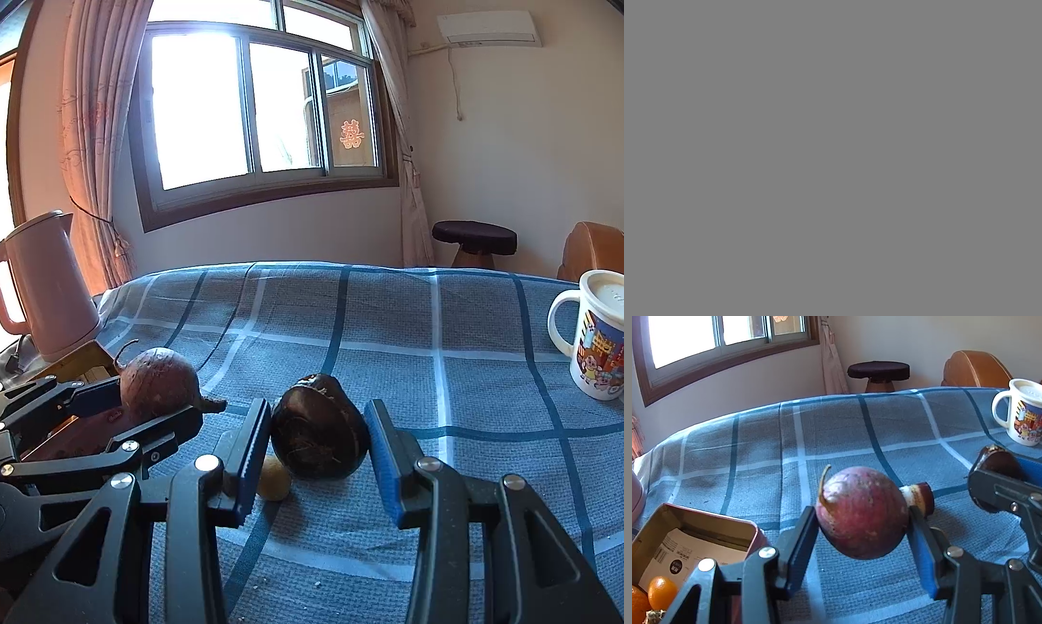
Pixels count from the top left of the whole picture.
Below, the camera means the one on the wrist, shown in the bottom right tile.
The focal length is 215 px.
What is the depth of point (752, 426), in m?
0.30
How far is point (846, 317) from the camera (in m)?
2.07
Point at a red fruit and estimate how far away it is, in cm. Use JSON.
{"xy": [862, 513], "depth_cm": 9.3}
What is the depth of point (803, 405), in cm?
32.2
